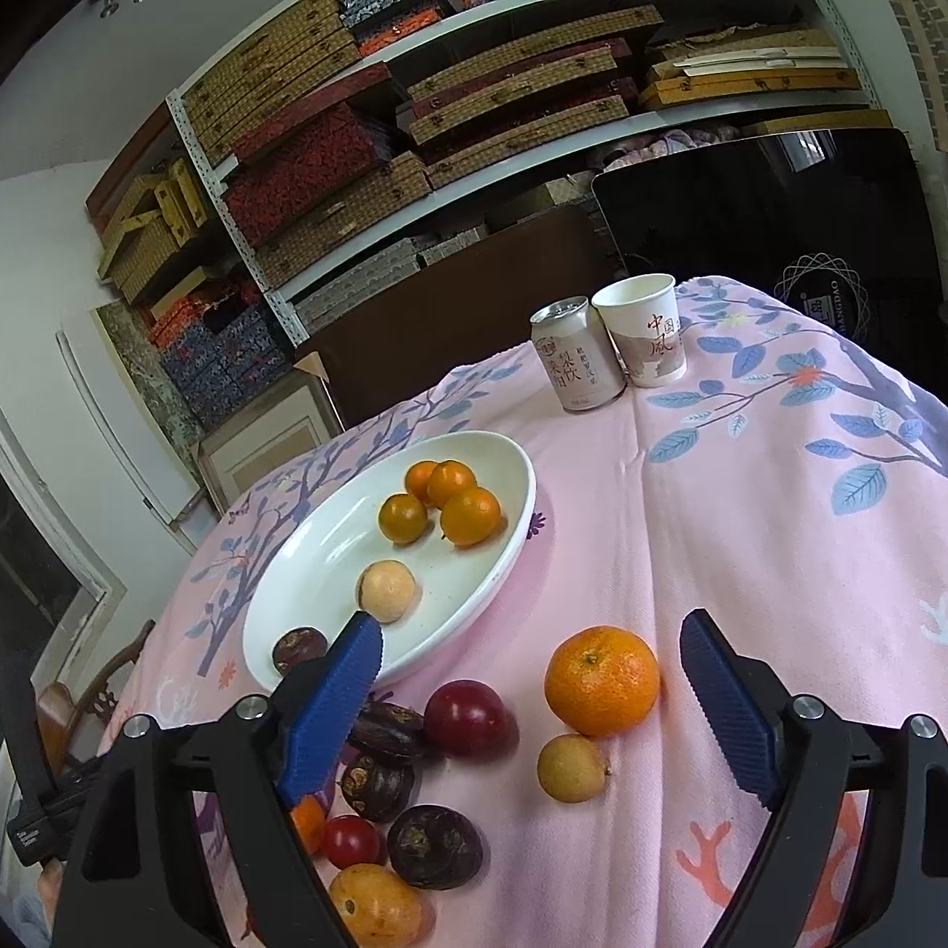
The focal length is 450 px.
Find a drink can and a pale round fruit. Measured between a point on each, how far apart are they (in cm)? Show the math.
Drink can: at (568, 334), depth ≈ 35.0 cm
Pale round fruit: at (572, 765), depth ≈ 14.7 cm
Difference across the image ≈ 23.5 cm
Depth difference = 35.0 - 14.7 = 20.3 cm
Total distance = sqrt(difference across the image^2 + depth difference^2) = sqrt(23.5^2 + 20.3^2) = 31.1 cm
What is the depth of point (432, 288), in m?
1.054
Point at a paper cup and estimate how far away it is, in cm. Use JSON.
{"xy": [637, 308], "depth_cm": 31.9}
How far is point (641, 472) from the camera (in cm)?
29.3
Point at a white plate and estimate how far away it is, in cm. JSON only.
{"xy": [309, 580], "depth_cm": 35.3}
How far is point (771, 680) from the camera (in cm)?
7.8
